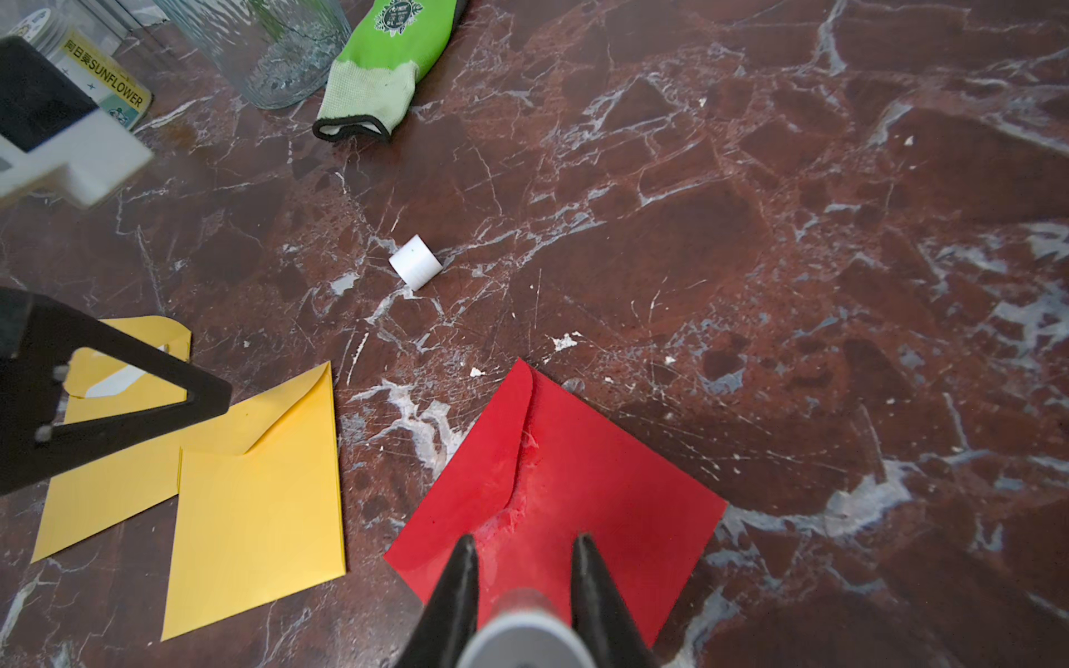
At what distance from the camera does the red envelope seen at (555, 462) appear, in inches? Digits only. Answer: 6.9
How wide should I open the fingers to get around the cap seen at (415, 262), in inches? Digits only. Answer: 0.9
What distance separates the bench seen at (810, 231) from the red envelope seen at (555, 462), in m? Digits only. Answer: 0.164
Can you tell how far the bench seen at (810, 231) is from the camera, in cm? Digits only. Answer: 18.6
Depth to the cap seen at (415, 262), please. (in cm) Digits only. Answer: 21.8
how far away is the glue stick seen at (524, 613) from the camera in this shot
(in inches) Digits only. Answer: 2.8
